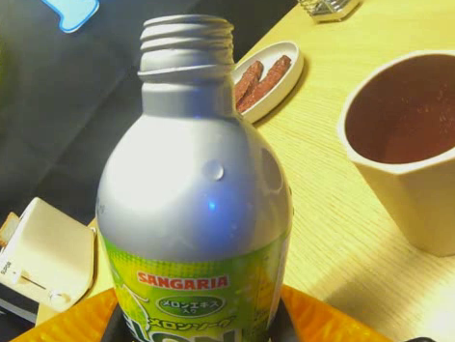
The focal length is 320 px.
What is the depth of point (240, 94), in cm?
53.9
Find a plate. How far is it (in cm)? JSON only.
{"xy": [284, 47], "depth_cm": 51.3}
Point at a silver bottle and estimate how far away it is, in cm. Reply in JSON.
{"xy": [195, 195], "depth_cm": 7.9}
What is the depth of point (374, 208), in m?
0.229
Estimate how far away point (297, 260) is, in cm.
25.3
